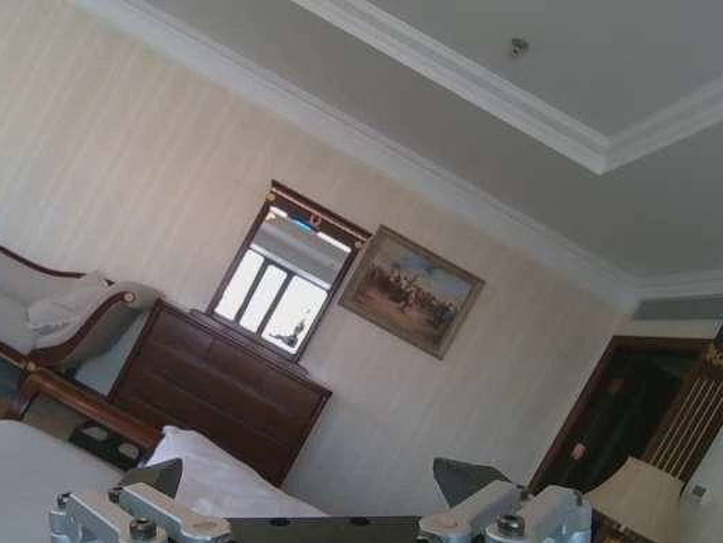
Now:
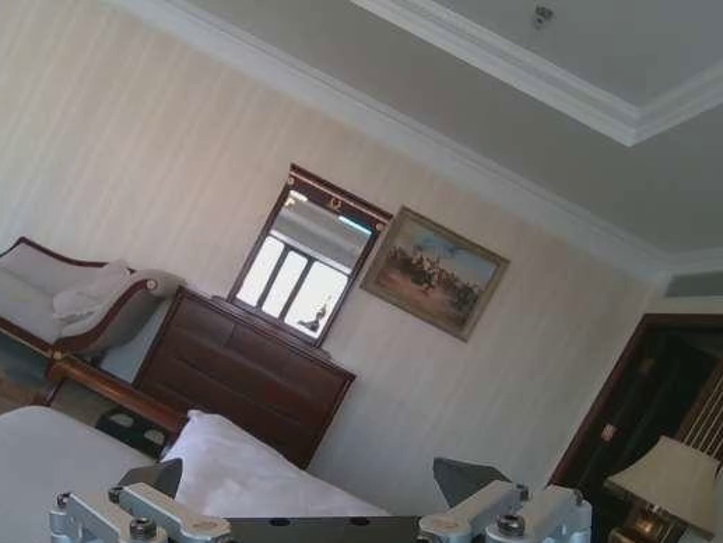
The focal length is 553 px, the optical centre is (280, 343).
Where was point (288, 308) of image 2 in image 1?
[266, 323]
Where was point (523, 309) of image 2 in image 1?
[497, 329]
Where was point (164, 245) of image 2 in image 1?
[143, 257]
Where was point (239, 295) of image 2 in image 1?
[218, 309]
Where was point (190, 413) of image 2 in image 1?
[166, 429]
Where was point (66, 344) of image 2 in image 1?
[41, 356]
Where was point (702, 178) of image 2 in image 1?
[668, 207]
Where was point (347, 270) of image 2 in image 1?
[326, 286]
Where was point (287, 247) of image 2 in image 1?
[266, 260]
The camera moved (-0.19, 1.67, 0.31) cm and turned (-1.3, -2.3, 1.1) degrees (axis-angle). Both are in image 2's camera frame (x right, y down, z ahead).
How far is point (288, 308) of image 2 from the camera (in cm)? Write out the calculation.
In image 1: (266, 323)
Lens distortion: small
Without the rotation = (266, 323) rotated by (1.3, 2.3, -1.1) degrees = (288, 310)
Shift in y = 310 - 308 = 2 px, too small to triangulate
Depth by eye ≈ 365.7 cm
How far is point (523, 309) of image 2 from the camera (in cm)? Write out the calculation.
In image 1: (497, 329)
Lens distortion: small
Without the rotation = (497, 329) rotated by (1.3, 2.3, -1.1) degrees = (523, 312)
Shift in y = 312 - 309 = 3 px, too small to triangulate
Depth by eye ≈ 366.3 cm
